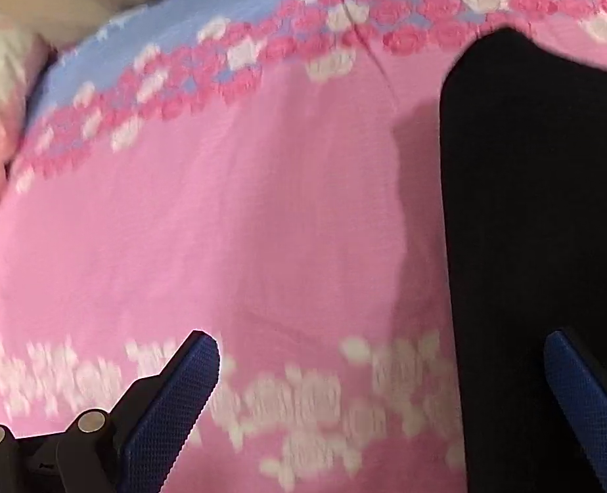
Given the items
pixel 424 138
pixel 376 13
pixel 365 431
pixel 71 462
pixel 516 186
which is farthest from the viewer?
pixel 376 13

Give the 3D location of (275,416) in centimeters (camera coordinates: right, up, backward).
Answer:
(-1.7, -8.7, -19.7)

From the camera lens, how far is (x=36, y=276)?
335 millimetres

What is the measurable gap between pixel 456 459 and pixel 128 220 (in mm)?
272

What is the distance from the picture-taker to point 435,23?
0.252m

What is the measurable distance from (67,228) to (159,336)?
0.566 ft

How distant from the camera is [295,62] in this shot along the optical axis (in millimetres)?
290

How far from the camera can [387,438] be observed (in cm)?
17.1

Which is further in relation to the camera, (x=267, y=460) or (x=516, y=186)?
(x=267, y=460)

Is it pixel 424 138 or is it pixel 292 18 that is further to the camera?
pixel 292 18

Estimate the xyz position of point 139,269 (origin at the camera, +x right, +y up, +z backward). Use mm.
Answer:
(-117, -17, -273)

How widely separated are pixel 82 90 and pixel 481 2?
45.9cm

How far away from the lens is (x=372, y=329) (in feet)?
0.635

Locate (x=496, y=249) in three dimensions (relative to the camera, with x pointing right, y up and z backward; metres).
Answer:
(0.071, -0.002, -0.139)

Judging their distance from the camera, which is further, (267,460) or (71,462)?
(267,460)

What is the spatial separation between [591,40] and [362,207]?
0.197m

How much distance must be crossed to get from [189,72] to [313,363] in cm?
28.4

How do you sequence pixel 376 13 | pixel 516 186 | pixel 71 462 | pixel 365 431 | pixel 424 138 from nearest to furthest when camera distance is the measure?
1. pixel 71 462
2. pixel 516 186
3. pixel 365 431
4. pixel 424 138
5. pixel 376 13

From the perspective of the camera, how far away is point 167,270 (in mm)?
260

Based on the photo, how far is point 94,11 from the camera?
1.395 ft

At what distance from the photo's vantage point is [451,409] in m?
0.164

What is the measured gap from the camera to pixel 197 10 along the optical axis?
0.391 metres

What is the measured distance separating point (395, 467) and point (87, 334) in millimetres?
234
